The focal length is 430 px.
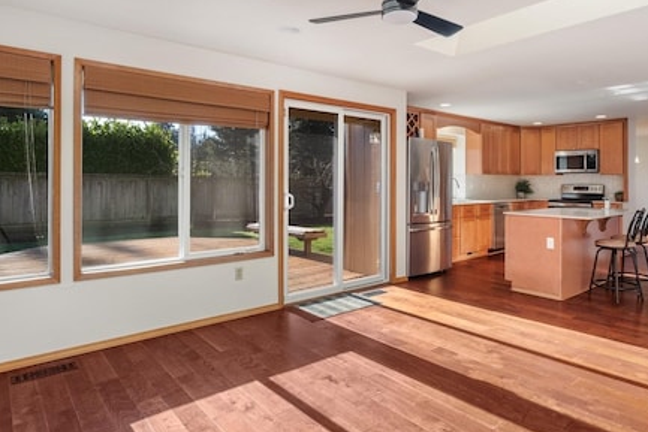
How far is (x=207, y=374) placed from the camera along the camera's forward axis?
302cm

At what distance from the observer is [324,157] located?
4.78 m

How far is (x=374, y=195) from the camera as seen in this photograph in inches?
209

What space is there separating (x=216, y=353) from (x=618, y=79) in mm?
4815

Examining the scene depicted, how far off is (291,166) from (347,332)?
178cm

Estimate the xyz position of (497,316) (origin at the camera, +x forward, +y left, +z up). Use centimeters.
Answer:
(398, -164, -93)

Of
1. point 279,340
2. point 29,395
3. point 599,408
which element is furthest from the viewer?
point 279,340

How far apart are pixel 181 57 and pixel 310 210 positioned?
193 cm

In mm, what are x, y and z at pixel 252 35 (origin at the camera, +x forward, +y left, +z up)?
(3397, 556, 1441)

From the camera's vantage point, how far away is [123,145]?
3.64 metres

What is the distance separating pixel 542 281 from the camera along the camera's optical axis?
460 cm

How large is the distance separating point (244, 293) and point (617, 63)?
13.6 ft

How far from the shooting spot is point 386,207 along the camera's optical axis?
5.30 meters

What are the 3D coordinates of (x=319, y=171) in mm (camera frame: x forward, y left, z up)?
(4743, 30, 505)

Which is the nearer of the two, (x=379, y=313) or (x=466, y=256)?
(x=379, y=313)

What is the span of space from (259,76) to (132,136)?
126 centimetres

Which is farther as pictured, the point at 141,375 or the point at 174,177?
the point at 174,177

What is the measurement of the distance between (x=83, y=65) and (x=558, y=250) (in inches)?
183

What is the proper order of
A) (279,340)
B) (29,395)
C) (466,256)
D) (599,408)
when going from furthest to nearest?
(466,256), (279,340), (29,395), (599,408)

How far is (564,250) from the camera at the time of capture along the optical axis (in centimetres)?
444

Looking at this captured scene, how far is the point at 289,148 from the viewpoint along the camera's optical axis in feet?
14.7

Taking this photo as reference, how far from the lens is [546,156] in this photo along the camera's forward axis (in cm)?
797

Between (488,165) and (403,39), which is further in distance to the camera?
(488,165)
